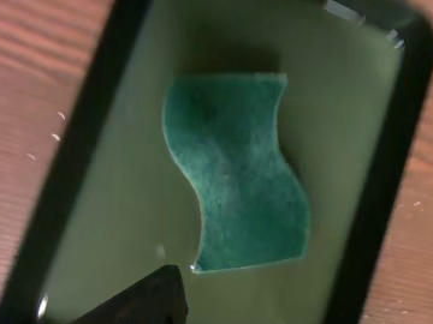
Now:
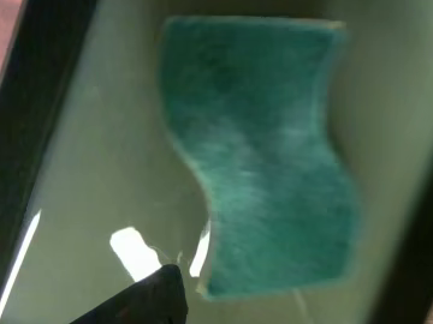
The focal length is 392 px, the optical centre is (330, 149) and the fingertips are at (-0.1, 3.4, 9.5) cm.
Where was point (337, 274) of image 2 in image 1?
[294, 254]
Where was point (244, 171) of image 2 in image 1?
[224, 175]
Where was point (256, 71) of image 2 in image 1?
[230, 107]
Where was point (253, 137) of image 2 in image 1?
[228, 151]
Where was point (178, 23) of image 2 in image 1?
[179, 79]
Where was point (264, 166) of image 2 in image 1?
[237, 172]
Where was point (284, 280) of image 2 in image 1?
[255, 258]
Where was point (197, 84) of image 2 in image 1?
[189, 117]
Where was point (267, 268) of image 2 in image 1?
[242, 248]
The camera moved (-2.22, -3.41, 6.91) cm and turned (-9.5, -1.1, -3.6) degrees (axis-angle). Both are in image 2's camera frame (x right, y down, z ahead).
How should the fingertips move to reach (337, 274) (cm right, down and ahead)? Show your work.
In image 1: (294, 254)
Lens distortion: small
Without the rotation = (294, 254) rotated by (9.5, 1.1, 3.6) degrees = (298, 185)
Disparity in y = 185 − 274 = -89 px
Pixels from centre = 185 − 149 = 36 px
Depth = (focal length × move down − pixels from centre × move ahead) ÷ disparity = (392 × (-3.41) − 36 × 6.91) ÷ (-89) = (-1336.72 − 248.76) ÷ (-89) = -1585.48 ÷ (-89) = 17.8 cm
Right of the camera = (x − centre x) × depth ÷ focal length = (337 − 330) × 17.8 ÷ 392 = 0.3 cm
Down from the camera = (y − centre y) × depth ÷ focal length = (274 − 149) × 17.8 ÷ 392 = 5.7 cm
From the fingertips = (right, down, depth) − fingertips = (0.3, 5.7, 17.8) − (-0.1, 3.4, 9.5) = (0.4, 2.3, 8.3) cm
Would the fingertips close on that exact spot? no
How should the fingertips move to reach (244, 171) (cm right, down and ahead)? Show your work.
In image 1: (224, 175)
Lens distortion: small
Without the rotation = (224, 175) rotated by (9.5, 1.1, 3.6) degrees = (232, 103)
Disparity in y = 103 − 171 = -68 px
Pixels from centre = 103 − 149 = -46 px
Depth = (focal length × move down − pixels from centre × move ahead) ÷ disparity = (392 × (-3.41) − (-46) × 6.91) ÷ (-68) = (-1336.72 − (-317.86)) ÷ (-68) = -1018.86 ÷ (-68) = 15.0 cm
Right of the camera = (x − centre x) × depth ÷ focal length = (244 − 330) × 15.0 ÷ 392 = -3.3 cm
Down from the camera = (y − centre y) × depth ÷ focal length = (171 − 149) × 15.0 ÷ 392 = 0.8 cm
From the fingertips = (right, down, depth) − fingertips = (-3.3, 0.8, 15.0) − (-0.1, 3.4, 9.5) = (-3.2, -2.6, 5.5) cm
Would the fingertips close on that exact spot? no
